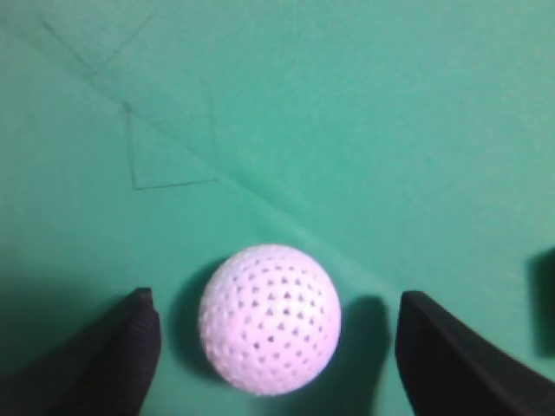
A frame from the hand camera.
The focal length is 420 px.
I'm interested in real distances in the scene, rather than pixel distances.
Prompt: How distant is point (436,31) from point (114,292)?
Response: In the real scene, point (114,292) and point (436,31) are separated by 0.139m, point to point.

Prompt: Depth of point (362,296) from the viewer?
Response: The distance between the lens and point (362,296) is 0.139m.

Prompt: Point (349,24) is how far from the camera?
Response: Relative to the camera, point (349,24) sits at a depth of 0.146m.

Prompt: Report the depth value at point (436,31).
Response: Measured from the camera, point (436,31) is 0.144m away.

